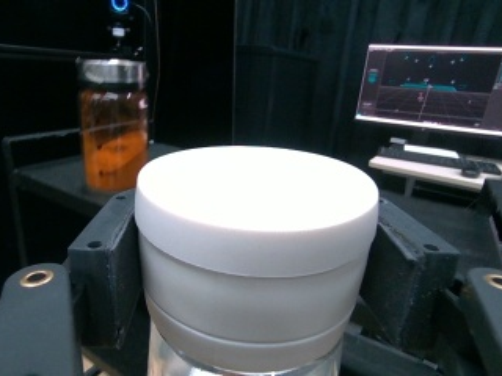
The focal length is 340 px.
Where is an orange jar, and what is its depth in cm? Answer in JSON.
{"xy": [113, 124], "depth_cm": 27.6}
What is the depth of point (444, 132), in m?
1.663
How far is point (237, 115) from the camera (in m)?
1.721
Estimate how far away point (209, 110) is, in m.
1.412
